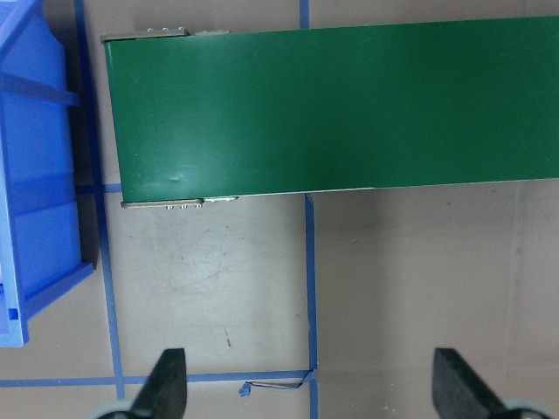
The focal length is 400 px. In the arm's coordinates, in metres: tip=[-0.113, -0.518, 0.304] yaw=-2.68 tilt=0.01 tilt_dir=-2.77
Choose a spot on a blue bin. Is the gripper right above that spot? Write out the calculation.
Blue bin: at (41, 265)
Where the gripper would land: (291, 229)
Error right in the picture ≈ -0.242 m
Error up in the picture ≈ -0.016 m
Picture right, in the arm's axes = (cos(yaw), sin(yaw)) = (cos(-2.68), sin(-2.68)) = (-0.895, -0.445)
Picture up, in the arm's axes = (-sin(yaw), cos(yaw)) = (0.445, -0.895)
Move = error right × picture right + error up × picture up = -0.242 × (-0.895, -0.445) + (-0.016) × (0.445, -0.895) = (0.209, 0.122) m
Goal = tip + move = (-0.113, -0.518) + (0.209, 0.122) = (0.096, -0.396) m
Length of the move = √(0.209² + 0.122²) = 0.242 m
Lined up (within 0.02 m)? 0.242 ≥ 0.02, so no
